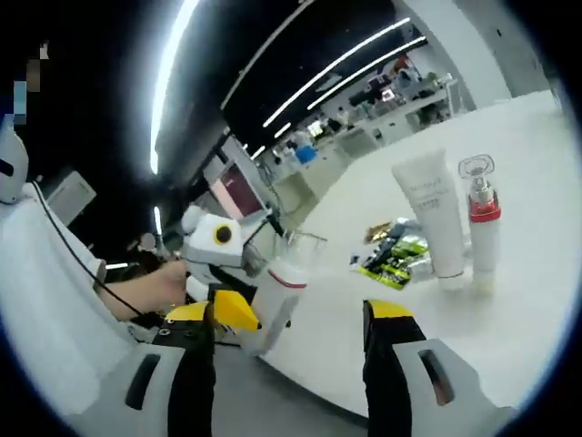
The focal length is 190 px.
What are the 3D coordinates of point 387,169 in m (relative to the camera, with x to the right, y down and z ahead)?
(0.406, -0.203, 0.689)

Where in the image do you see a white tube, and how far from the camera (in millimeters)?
(432, 214), 153 millimeters

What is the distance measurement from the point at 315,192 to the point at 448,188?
3.031 meters

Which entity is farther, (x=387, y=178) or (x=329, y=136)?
(x=329, y=136)

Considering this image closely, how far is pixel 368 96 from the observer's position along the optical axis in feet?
12.075

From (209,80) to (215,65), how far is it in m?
0.310

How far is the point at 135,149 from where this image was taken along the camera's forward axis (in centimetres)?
219.1

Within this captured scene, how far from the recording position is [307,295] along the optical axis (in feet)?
1.300

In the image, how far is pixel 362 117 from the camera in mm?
4042

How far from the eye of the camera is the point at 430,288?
0.209 m

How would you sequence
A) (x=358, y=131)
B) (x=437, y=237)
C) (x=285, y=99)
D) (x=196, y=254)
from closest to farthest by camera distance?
(x=437, y=237) < (x=196, y=254) < (x=358, y=131) < (x=285, y=99)

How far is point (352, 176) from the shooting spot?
0.931 metres

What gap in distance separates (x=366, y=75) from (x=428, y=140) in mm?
4333

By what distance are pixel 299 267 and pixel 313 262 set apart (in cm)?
4.7

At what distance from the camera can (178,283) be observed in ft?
0.762

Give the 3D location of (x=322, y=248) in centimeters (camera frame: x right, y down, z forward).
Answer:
(9.8, 8.0, 53.5)

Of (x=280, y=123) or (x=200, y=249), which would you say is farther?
(x=280, y=123)

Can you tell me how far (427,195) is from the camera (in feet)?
0.488

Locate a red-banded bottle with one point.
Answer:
(482,223)
